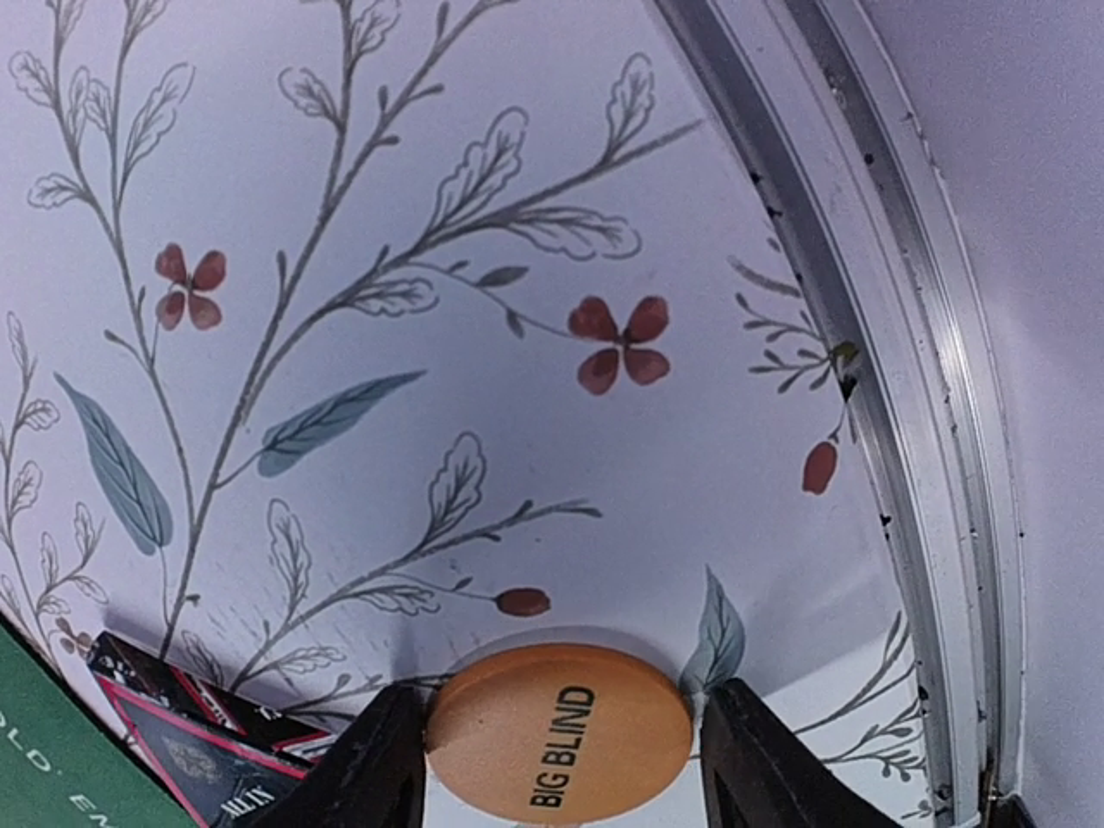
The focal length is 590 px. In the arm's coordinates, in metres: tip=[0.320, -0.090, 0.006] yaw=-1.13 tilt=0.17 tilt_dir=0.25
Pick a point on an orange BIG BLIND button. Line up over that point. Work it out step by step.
Orange BIG BLIND button: at (549, 733)
Going straight down, the gripper lands at: (562, 711)
Offset right in the image: about -0.002 m
Offset up in the image: about -0.001 m
Image right, in the arm's axes = (cos(yaw), sin(yaw)) = (cos(-1.13), sin(-1.13)) = (0.427, -0.904)
Image up, in the arm's axes = (-sin(yaw), cos(yaw)) = (0.904, 0.427)
Move = offset right * image right + offset up * image up = -0.002 * (0.427, -0.904) + (-0.001) * (0.904, 0.427) = (-0.002, 0.001) m
Target = tip + move = (0.320, -0.090) + (-0.002, 0.001) = (0.318, -0.089) m
Distance to move = sqrt((-0.002)^2 + 0.001^2) = 0.002 m
Lined up before moving (within 0.02 m)? 0.002 < 0.02, so yes
